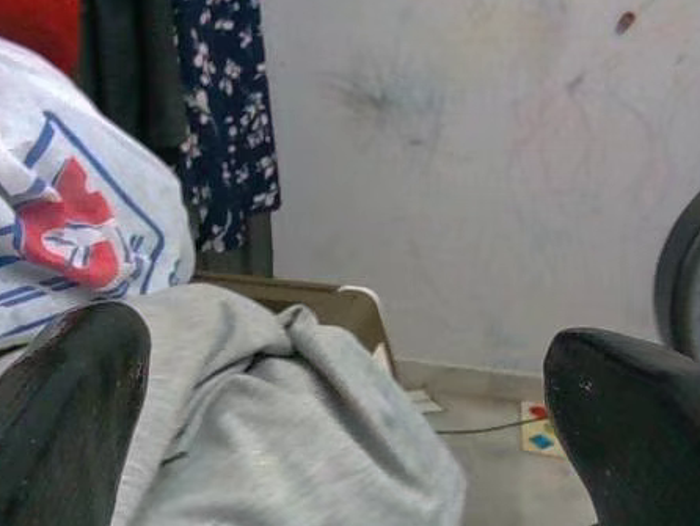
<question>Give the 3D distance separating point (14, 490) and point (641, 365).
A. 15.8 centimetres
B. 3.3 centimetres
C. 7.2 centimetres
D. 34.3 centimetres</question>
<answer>C</answer>
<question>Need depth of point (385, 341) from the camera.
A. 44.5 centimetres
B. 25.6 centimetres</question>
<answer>A</answer>
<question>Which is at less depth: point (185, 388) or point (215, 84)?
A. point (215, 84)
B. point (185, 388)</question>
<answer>B</answer>
